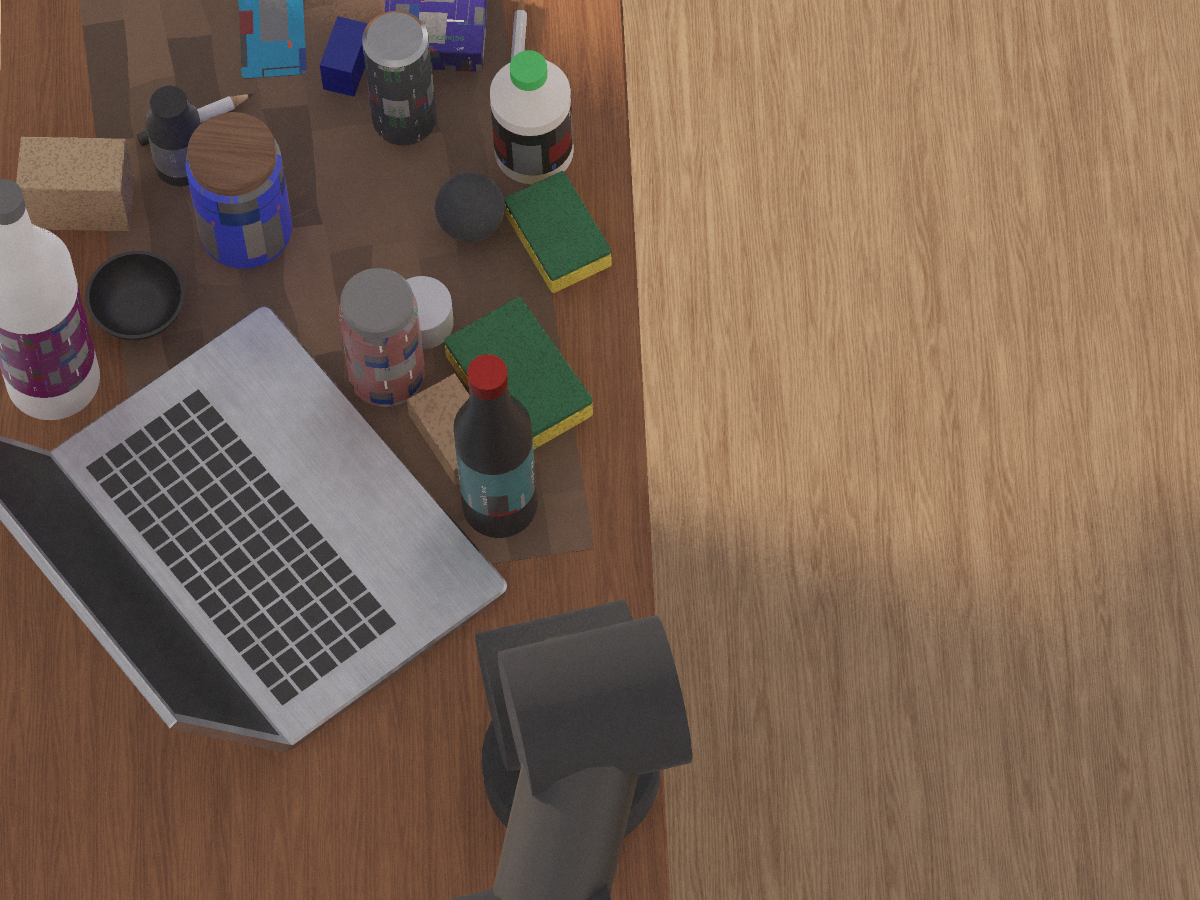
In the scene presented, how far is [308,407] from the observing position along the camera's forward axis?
380.0 cm

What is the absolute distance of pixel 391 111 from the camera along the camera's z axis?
386.4cm

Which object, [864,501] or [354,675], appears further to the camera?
[864,501]

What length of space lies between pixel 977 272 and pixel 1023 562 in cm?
32.4

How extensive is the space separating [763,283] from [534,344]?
1.02 m

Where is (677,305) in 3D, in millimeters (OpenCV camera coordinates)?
(78, -146, 4786)

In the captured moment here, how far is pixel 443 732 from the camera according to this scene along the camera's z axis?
3.69 meters

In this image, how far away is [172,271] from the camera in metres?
3.84

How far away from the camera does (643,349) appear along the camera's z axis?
4765 mm

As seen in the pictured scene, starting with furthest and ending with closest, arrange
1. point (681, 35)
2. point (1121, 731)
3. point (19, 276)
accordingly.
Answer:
point (681, 35), point (1121, 731), point (19, 276)

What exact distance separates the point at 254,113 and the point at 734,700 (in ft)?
3.08

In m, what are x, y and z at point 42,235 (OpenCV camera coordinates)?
(-0.426, -0.164, 3.632)

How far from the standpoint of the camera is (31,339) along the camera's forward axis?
3688 millimetres

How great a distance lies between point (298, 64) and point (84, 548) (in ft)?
1.70

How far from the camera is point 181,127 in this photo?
3835 mm

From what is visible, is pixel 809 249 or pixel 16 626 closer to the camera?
pixel 16 626

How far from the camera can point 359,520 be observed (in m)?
3.75

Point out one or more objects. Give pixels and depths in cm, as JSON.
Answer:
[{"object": "bottle", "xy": [494, 453], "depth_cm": 362.9}, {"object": "sponge", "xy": [558, 231], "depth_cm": 384.8}]
